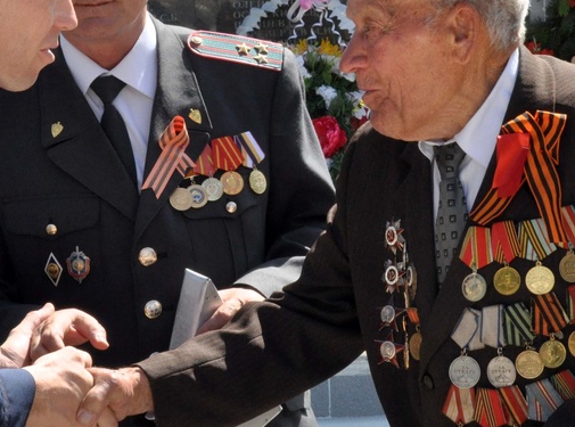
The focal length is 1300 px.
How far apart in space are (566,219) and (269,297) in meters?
0.70

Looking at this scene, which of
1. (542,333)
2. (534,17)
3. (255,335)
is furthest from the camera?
(534,17)

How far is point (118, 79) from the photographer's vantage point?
105 inches

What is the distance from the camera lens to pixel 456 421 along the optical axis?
2172 mm

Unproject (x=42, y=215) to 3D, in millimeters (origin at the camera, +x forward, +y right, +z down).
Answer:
(2619, -499, 5)

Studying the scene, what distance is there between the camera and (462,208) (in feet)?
7.42

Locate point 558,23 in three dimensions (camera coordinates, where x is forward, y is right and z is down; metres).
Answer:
(6.54, 1.34, -0.95)

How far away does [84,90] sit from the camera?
2.66 metres

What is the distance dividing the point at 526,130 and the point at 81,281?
978 mm

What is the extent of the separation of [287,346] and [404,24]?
2.24 ft

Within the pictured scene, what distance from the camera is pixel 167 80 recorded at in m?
2.69

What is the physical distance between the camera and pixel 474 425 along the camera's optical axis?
2161mm

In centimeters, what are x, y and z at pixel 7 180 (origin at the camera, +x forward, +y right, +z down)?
(263, -57, -7)

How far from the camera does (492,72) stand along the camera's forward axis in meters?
2.27

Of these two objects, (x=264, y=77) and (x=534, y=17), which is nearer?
(x=264, y=77)

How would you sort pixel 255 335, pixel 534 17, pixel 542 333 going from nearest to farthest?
pixel 542 333
pixel 255 335
pixel 534 17

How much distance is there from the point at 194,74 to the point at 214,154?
19 cm

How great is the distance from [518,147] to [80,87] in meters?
0.97

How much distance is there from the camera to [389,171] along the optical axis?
239 cm

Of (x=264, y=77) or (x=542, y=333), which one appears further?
(x=264, y=77)

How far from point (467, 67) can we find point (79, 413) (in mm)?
928

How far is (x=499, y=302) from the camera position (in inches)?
85.1
